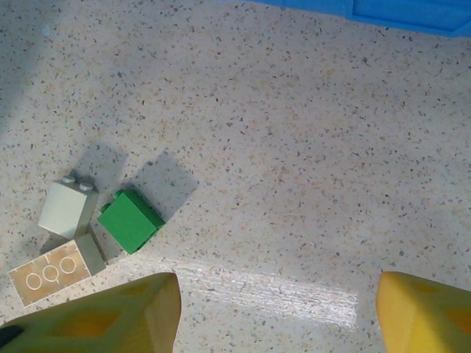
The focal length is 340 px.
[request] To keep a tool well away from the loose green brick at [130, 220], on which side of the long cream brick at [48, 271] should it wait, right or left in the image?
A. right B. left
[reply] B. left
[request] If I'm looking into the lens and want the loose green brick at [130, 220] moved next to the long cream brick at [48, 271], do I move it to my left or right?
A. left B. right
[reply] B. right
